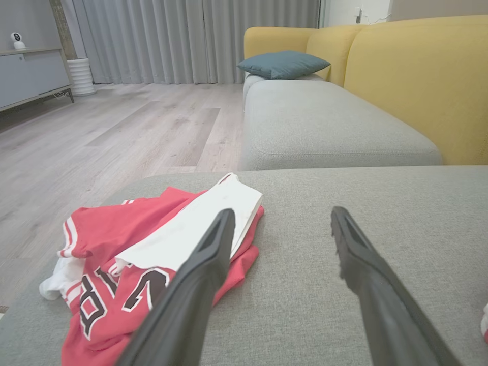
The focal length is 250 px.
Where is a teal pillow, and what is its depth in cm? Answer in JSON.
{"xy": [289, 64], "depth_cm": 159.4}
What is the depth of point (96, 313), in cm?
19.8
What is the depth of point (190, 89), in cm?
306.1
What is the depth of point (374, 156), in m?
0.65
